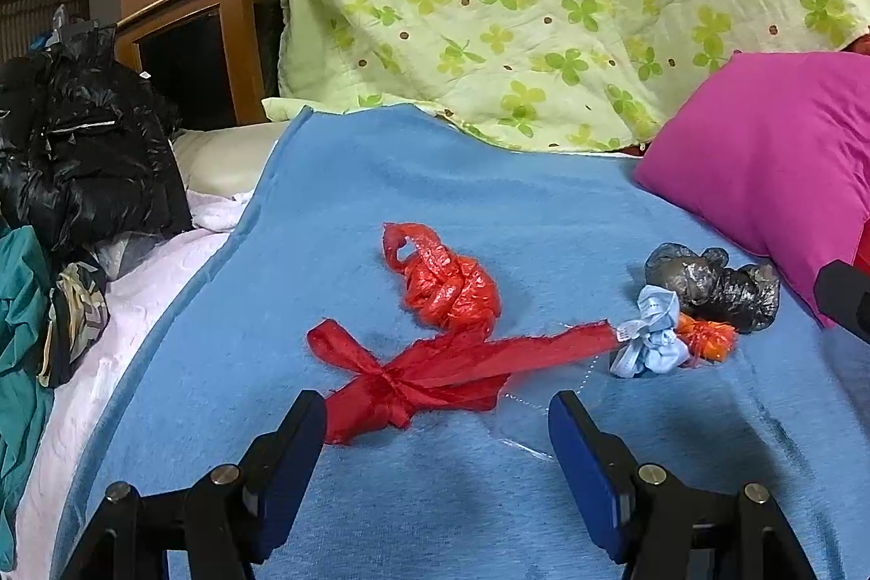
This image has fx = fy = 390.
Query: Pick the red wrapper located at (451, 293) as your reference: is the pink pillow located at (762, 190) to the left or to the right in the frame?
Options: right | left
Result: right
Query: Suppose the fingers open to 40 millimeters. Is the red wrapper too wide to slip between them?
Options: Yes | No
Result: Yes
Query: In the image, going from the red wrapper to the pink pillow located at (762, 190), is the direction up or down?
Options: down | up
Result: up
